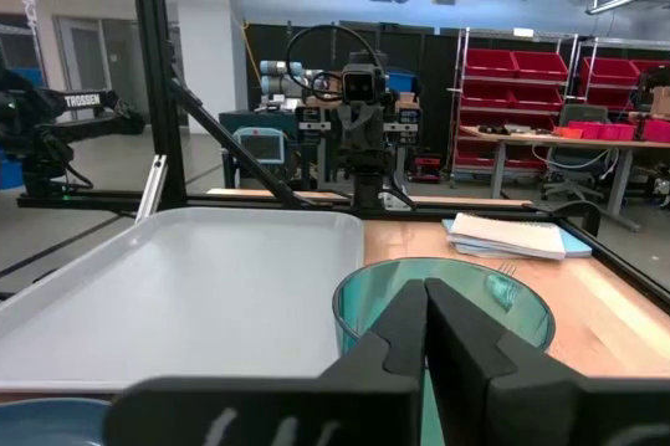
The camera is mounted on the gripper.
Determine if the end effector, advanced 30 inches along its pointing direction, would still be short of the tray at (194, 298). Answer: no
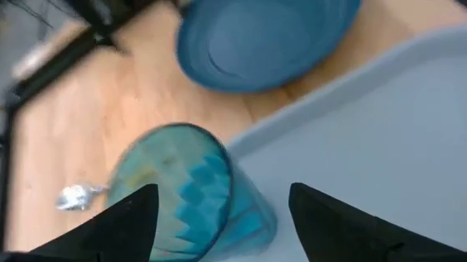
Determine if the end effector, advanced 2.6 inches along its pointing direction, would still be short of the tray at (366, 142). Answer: yes
